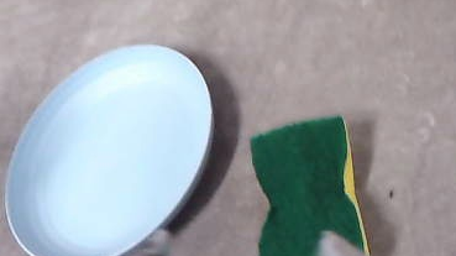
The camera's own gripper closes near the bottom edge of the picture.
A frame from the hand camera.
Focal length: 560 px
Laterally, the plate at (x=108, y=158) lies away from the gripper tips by 0.118 meters to the left.
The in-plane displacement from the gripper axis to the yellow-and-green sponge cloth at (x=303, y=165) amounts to 0.038 meters to the right and 0.072 meters down.
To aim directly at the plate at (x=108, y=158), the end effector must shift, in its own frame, down.
